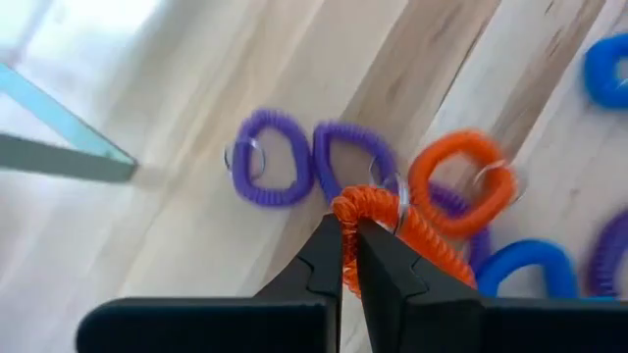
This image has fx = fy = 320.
[request] What's the purple coil near (267,119)'s width?
[reply] 4.4 centimetres
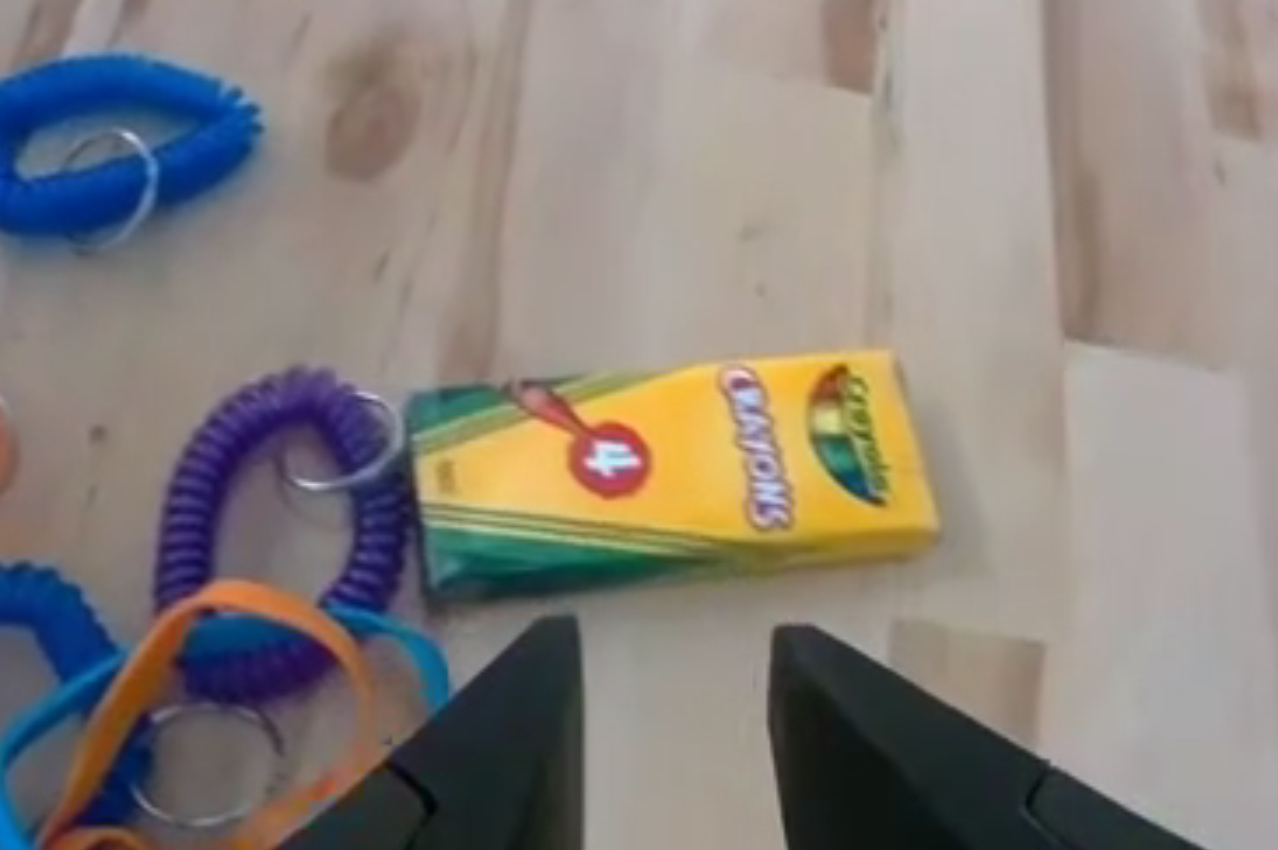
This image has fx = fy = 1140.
[request] What's the yellow crayon box near (719,466)'s width?
[reply] 3.9 centimetres
